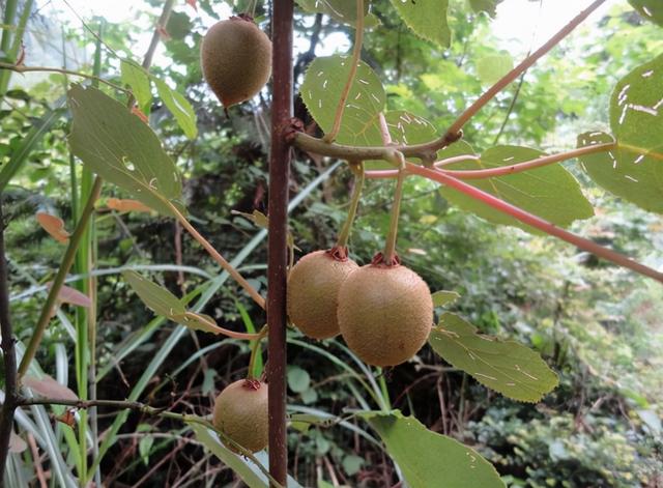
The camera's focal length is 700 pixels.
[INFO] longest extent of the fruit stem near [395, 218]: 4.6 centimeters
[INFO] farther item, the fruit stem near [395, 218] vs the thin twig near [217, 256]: The thin twig
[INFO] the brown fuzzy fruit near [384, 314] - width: 4.2 centimeters
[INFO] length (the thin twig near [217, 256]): 7.2 centimeters
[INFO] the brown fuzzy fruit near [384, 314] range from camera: 28.4 centimeters
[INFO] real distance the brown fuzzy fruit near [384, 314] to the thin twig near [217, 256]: 9.4 centimeters
